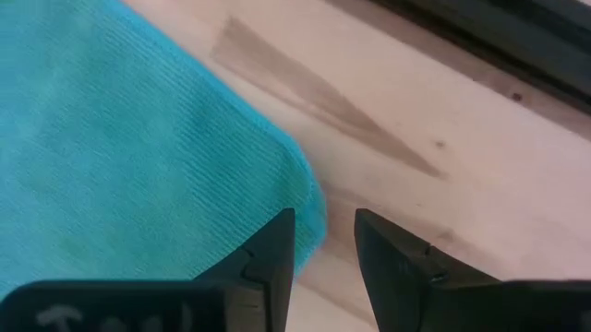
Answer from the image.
Relative to the hand, does the teal towel @ <150, 171> fall on the left or right?
left
Depth estimate for the teal towel @ <150, 171>, please. Measure in metres.
0.126
